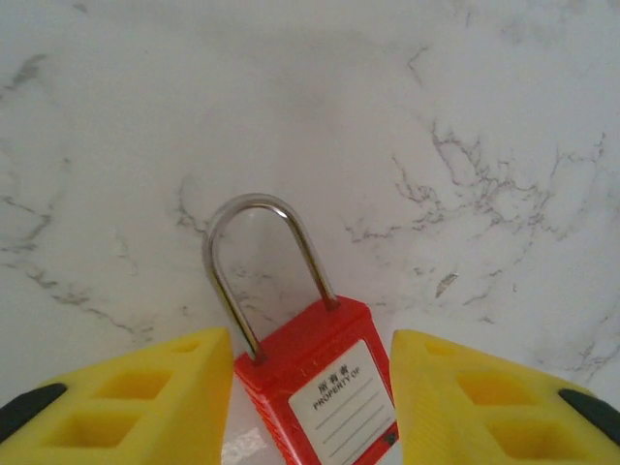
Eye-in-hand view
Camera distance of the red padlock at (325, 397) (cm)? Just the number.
10.1

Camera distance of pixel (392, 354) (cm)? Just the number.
9.4

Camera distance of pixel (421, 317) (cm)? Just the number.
14.8

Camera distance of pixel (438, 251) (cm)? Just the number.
15.2

